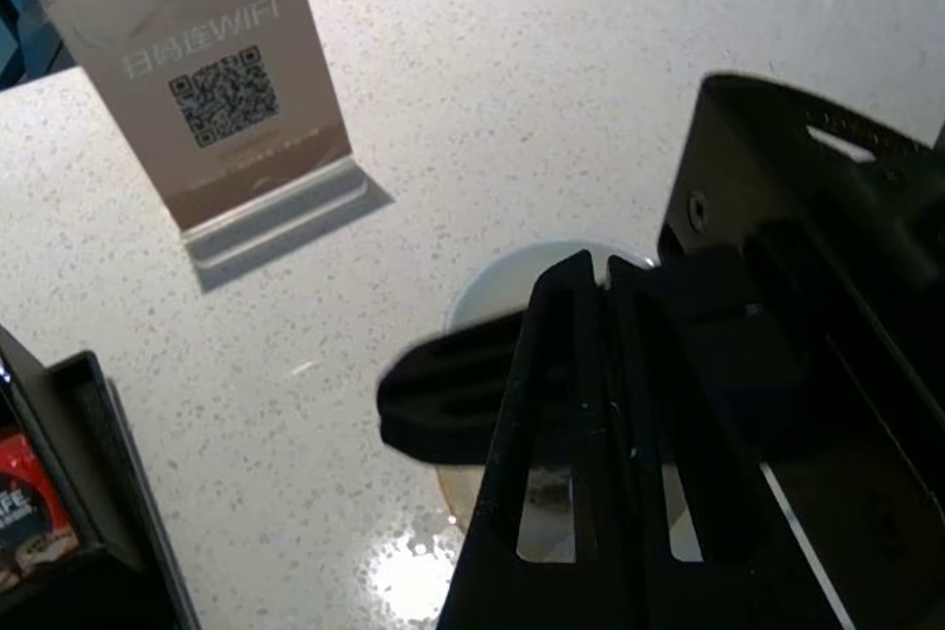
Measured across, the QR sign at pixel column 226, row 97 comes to 4.5 cm.
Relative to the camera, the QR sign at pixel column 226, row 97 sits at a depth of 42.3 cm.
